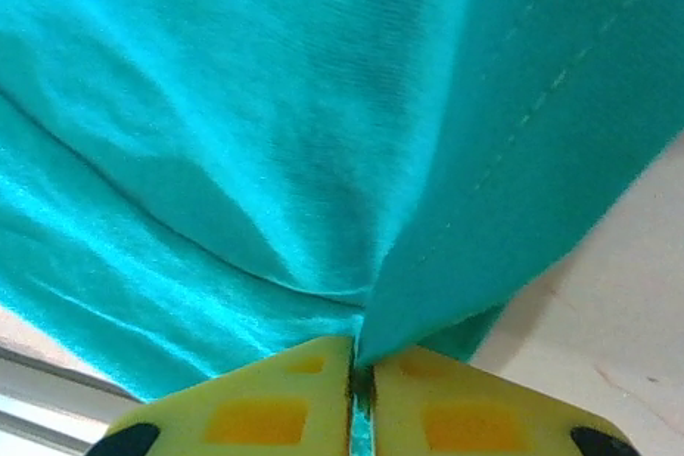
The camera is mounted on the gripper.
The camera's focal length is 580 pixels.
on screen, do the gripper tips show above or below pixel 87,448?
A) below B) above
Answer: B
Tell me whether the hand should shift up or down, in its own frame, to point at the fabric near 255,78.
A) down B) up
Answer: B
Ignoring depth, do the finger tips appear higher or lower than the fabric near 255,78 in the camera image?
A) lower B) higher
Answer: A
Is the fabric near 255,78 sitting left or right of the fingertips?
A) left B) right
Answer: A
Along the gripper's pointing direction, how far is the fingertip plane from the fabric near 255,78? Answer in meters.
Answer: 0.013 m
